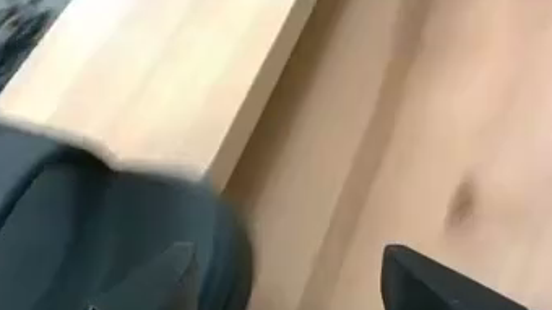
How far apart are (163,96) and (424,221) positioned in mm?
128

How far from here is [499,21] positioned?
0.784 ft

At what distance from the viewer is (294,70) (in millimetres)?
280

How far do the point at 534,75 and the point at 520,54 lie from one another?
14 millimetres

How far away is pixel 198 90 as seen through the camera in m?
0.235

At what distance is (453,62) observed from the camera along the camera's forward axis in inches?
9.30

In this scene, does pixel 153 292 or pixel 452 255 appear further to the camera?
pixel 452 255

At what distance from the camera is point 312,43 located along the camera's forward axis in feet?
0.947

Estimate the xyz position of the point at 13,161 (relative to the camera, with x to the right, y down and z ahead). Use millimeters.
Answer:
(-76, 2, 148)

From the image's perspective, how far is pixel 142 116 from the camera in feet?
0.793

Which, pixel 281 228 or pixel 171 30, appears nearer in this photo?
pixel 281 228

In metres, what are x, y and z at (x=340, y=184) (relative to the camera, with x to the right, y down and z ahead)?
(0.026, 0.012, 0.222)

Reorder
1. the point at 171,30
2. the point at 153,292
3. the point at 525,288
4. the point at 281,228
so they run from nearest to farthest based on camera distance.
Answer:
the point at 153,292 → the point at 525,288 → the point at 281,228 → the point at 171,30

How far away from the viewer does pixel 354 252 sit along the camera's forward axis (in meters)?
0.200

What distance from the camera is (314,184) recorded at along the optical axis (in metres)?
0.228

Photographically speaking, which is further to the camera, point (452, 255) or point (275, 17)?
point (275, 17)

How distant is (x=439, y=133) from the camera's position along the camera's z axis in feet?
0.710

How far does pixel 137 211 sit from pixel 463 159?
4.90 inches

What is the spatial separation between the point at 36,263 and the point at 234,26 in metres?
0.152

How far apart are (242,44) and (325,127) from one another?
0.054m

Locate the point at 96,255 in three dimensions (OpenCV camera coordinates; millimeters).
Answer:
(-51, 28, 145)

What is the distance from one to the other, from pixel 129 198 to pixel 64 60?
0.652ft

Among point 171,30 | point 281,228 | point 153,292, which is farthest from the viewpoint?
point 171,30
